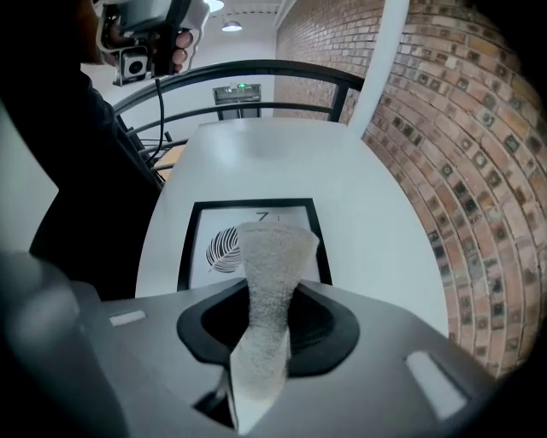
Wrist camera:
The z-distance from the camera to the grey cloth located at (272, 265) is 0.086 metres.
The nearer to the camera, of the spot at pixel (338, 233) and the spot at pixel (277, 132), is the spot at pixel (338, 233).
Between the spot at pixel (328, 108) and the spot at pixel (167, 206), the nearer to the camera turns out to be the spot at pixel (167, 206).
